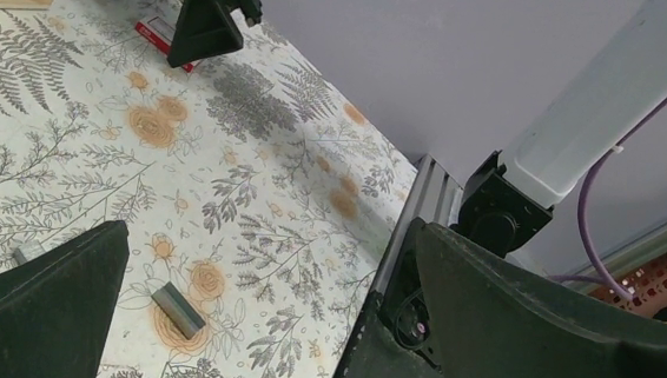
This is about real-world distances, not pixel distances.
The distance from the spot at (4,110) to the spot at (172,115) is 5.6 inches.
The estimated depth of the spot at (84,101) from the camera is 14.5 inches.
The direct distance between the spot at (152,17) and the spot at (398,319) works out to 15.4 inches.
